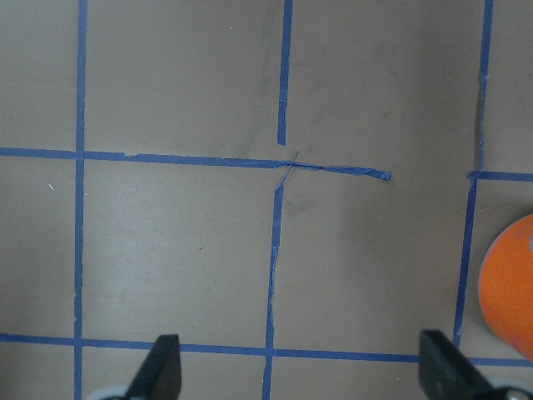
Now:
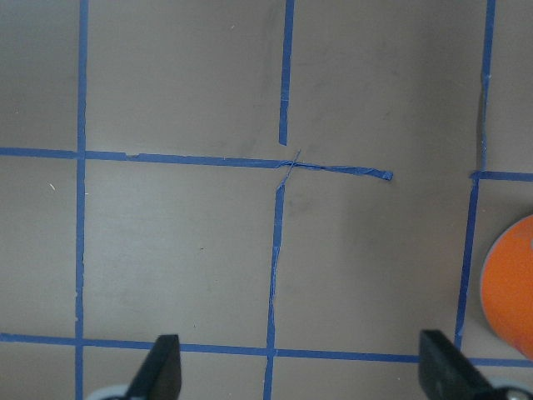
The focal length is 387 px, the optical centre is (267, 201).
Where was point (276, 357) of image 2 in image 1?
[275, 357]
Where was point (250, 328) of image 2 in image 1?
[249, 328]
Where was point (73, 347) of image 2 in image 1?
[72, 347]
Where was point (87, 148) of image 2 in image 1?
[85, 148]
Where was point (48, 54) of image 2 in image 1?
[47, 55]
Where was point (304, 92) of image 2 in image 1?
[302, 92]
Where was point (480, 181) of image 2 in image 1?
[479, 181]
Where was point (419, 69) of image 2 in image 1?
[417, 69]
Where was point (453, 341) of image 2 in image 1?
[452, 340]
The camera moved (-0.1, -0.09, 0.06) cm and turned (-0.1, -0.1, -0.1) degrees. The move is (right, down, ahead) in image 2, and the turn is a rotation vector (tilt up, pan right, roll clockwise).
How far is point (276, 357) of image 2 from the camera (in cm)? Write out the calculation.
Same point in image 1: (275, 357)
Lens distortion: small
With the camera's turn undone = (275, 357) rotated by (0.1, 0.1, 0.1) degrees = (275, 356)
Parallax in x = 275 − 276 = -1 px, too small to triangulate
Depth ≈ 49.1 cm
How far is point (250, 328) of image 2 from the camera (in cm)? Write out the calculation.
Same point in image 1: (249, 328)
Lens distortion: small
With the camera's turn undone = (249, 328) rotated by (0.1, 0.1, 0.1) degrees = (249, 327)
Parallax in x = 249 − 250 = -1 px, too small to triangulate
Depth ≈ 48.7 cm
